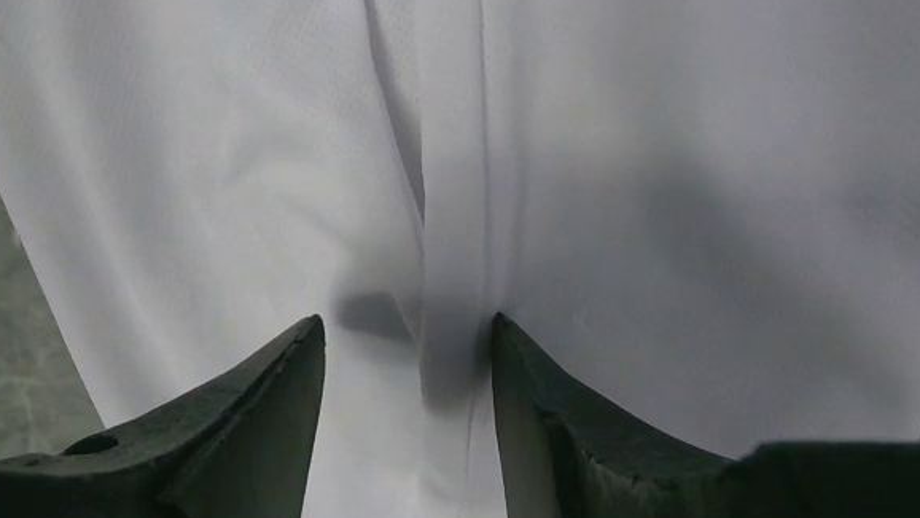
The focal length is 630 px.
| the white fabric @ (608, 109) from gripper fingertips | 0.07 meters |
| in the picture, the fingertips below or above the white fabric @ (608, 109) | below |
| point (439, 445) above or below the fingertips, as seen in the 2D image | below |
